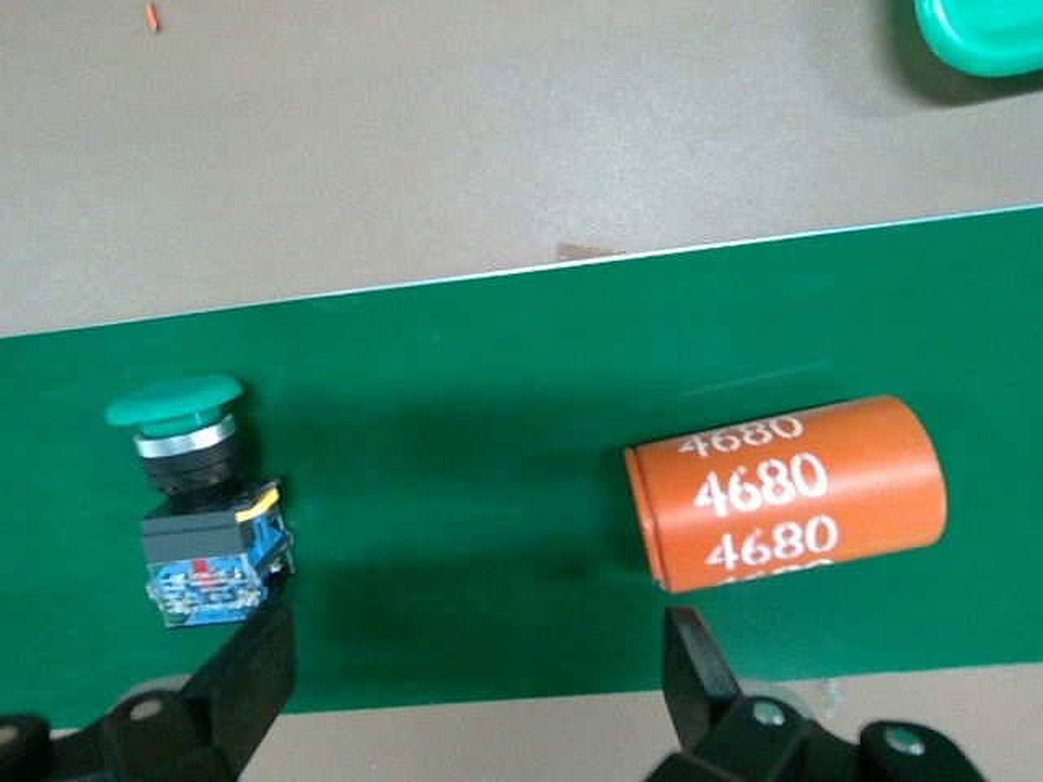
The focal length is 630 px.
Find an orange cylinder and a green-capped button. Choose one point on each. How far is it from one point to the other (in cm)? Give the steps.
Orange cylinder: pixel (831, 484), depth ≈ 17.3 cm
Green-capped button: pixel (183, 406), depth ≈ 19.4 cm
Offset in the image plane ≈ 19.1 cm
Depth offset = 19.4 − 17.3 = 2.1 cm
Total distance = √(offset in the image plane² + depth offset²) = √(19.1² + 2.1²) = 19.2 cm
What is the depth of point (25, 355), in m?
0.215
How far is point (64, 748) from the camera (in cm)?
10.3
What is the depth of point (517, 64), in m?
0.258
